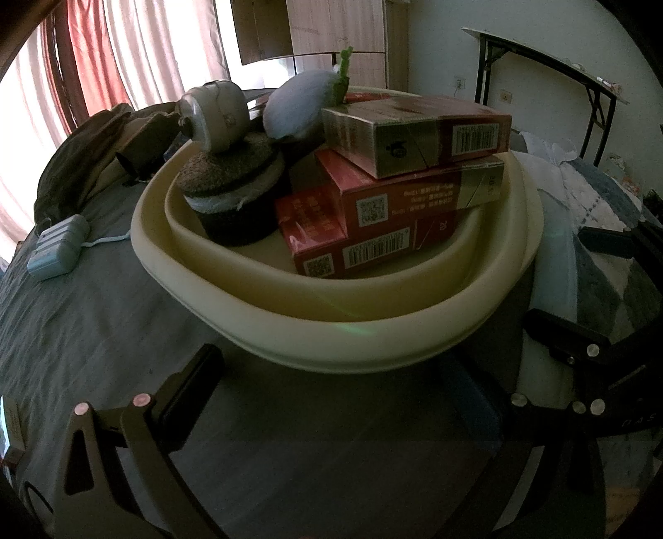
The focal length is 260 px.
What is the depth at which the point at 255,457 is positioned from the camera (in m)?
0.084

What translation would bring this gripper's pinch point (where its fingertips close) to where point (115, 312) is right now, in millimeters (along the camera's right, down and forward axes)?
(-155, -7, 9)

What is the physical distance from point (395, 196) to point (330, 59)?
1852mm

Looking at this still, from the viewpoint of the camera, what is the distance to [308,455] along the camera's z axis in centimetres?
8.4

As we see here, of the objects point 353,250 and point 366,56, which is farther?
point 366,56

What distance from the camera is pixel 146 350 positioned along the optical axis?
0.120 meters

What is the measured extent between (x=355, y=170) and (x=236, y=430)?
0.393ft

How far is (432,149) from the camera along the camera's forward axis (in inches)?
3.38

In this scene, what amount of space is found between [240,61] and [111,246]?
2040mm

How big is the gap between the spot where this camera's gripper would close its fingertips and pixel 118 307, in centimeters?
15.5

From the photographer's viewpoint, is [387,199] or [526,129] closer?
[387,199]

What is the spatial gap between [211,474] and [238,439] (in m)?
0.023

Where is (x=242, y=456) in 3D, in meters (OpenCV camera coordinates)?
(-0.036, 0.076, 0.084)

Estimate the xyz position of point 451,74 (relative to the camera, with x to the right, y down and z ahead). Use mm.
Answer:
(882, -1434, 1254)

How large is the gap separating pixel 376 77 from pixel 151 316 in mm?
1769

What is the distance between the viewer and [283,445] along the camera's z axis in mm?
87

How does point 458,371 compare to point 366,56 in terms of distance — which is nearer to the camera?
point 458,371

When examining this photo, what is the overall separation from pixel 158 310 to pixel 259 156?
11.4 centimetres

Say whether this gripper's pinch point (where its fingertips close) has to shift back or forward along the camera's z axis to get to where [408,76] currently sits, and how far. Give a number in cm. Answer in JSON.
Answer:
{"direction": "forward", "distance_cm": 131.0}

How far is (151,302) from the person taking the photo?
0.470 feet

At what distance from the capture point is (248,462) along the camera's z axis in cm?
8.2

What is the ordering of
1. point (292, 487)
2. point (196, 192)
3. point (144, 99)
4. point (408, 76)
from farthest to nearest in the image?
point (408, 76), point (144, 99), point (196, 192), point (292, 487)

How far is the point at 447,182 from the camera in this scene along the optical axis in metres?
0.094

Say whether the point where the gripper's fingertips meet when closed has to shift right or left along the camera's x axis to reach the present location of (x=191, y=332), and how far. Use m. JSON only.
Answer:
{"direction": "left", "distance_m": 0.076}

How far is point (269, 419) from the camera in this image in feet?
0.311

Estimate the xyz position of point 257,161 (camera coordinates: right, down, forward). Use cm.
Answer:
(-3.3, -5.4, 11.0)

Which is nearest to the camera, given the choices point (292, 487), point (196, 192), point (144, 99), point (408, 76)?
point (292, 487)
